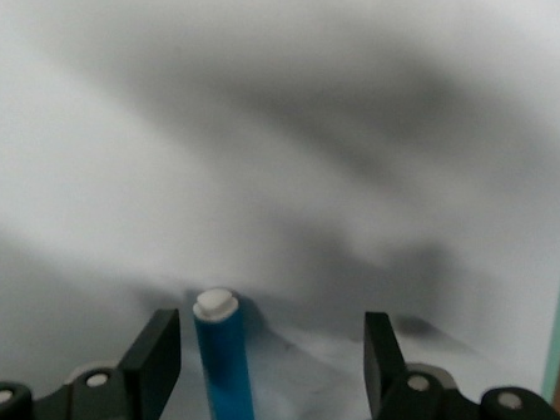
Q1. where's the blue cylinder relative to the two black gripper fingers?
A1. between them

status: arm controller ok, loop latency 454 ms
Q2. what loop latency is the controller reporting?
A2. The reported loop latency is 454 ms.

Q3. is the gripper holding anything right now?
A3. no, nothing gripped

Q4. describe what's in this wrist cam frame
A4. Two black gripper fingers are open on either side of a blue cylinder with a white tip, against a pale surface with soft grey shadows.

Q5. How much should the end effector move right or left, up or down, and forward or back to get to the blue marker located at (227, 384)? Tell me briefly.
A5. 1.6 centimeters left, 1.6 centimeters down and 0.1 centimeters back in the hand's frame.

